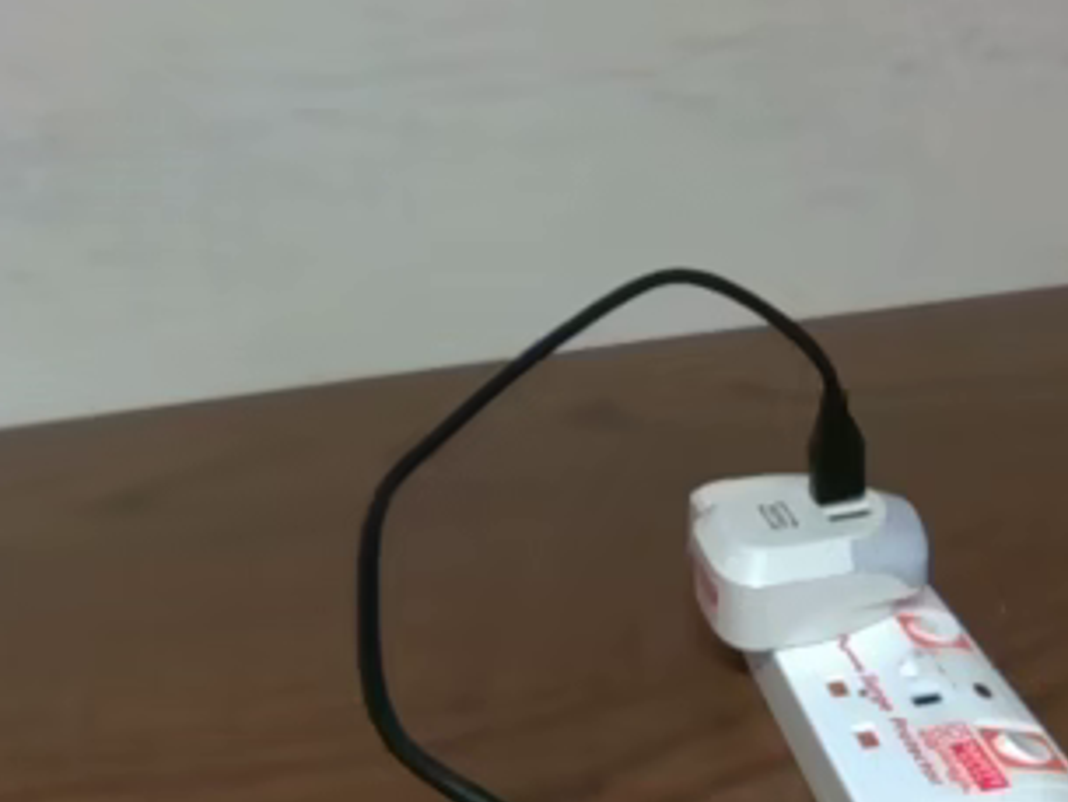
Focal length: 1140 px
The depth of the white adapter near (810,569) is 33.3cm.
The true width of the white adapter near (810,569) is 4.3cm.
The true length of the white adapter near (810,569), not its pixel size, is 6.9cm.
